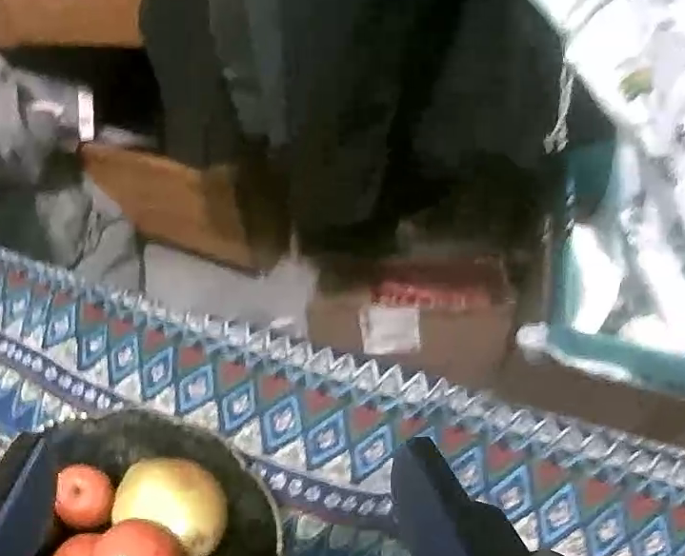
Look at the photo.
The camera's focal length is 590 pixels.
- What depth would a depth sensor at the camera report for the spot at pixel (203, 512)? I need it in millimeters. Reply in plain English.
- The distance from the camera to the spot at pixel (203, 512) is 317 mm.
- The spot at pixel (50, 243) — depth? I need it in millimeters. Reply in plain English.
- The distance between the lens and the spot at pixel (50, 243) is 866 mm.
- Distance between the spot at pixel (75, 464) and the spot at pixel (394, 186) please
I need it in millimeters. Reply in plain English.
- In the real scene, the spot at pixel (75, 464) and the spot at pixel (394, 186) are separated by 471 mm, point to point.
